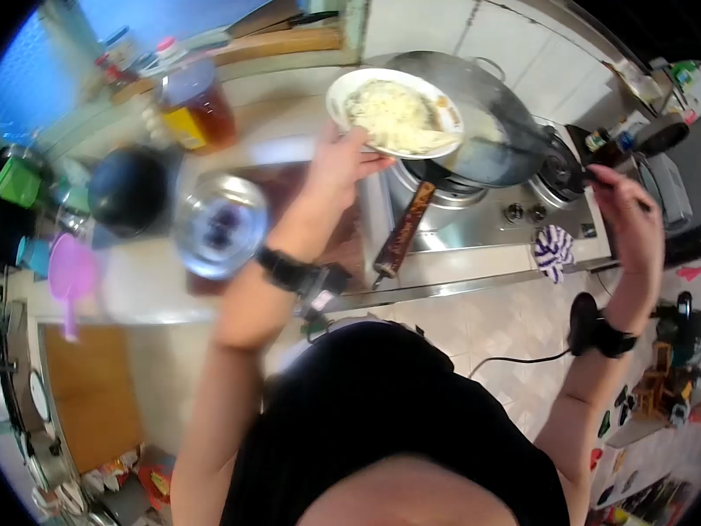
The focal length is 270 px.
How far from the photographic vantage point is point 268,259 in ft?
0.89

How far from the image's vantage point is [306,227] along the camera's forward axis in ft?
0.89

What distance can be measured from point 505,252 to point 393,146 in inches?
16.86

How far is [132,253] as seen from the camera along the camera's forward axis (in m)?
0.45

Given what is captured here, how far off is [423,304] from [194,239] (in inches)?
46.06

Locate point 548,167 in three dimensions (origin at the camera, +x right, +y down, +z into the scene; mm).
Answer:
(602, -295, 615)

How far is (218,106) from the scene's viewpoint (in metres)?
0.48

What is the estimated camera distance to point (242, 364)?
246 mm

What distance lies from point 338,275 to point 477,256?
321 millimetres

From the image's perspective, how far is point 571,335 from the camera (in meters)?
0.25

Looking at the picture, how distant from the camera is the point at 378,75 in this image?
35.9 cm

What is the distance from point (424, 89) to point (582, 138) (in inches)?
46.12

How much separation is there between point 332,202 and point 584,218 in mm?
883

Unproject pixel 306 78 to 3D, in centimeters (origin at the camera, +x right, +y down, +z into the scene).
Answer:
(-13.3, -54.8, 65.5)

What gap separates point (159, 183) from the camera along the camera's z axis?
21.59 inches

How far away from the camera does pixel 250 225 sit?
52.7 centimetres

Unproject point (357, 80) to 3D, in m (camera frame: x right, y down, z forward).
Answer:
(0.010, -0.288, 0.353)

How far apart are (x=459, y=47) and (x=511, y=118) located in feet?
0.76
